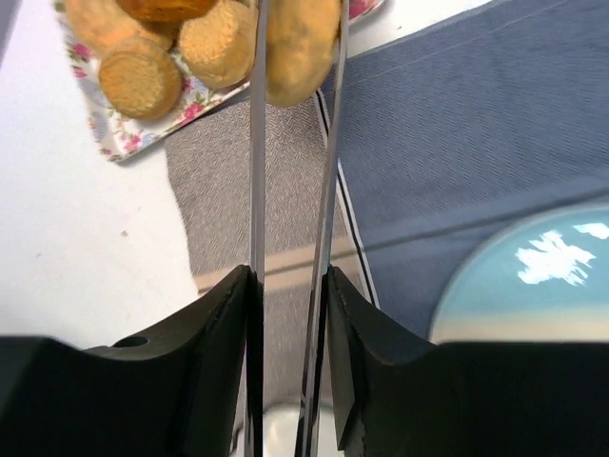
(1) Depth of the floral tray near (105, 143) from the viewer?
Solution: about 14.0 inches
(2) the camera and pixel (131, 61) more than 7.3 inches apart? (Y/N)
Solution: Y
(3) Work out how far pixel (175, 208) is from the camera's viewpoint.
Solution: about 13.5 inches
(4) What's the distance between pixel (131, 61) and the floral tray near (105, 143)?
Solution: about 3.7 inches
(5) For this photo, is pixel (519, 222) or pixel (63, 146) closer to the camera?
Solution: pixel (519, 222)
